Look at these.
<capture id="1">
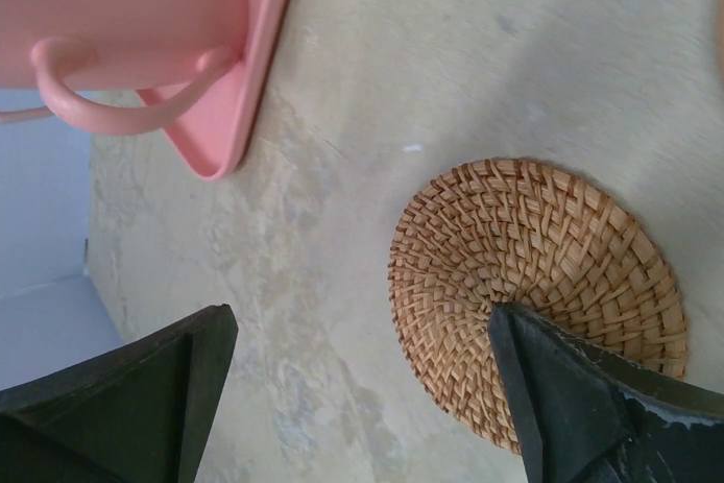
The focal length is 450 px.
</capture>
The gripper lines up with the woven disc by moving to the right.
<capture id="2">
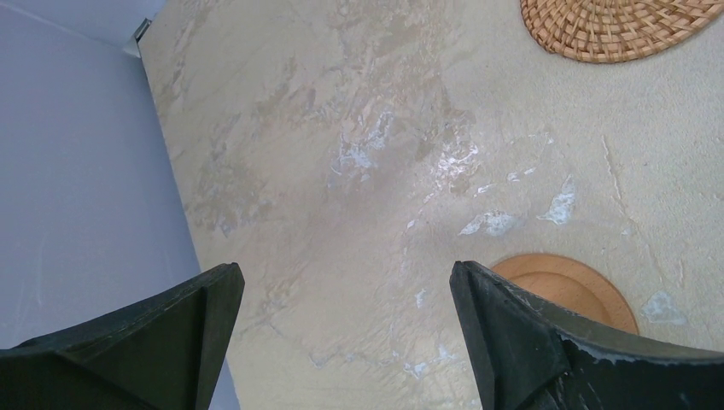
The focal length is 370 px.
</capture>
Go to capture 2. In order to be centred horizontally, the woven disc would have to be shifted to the left.
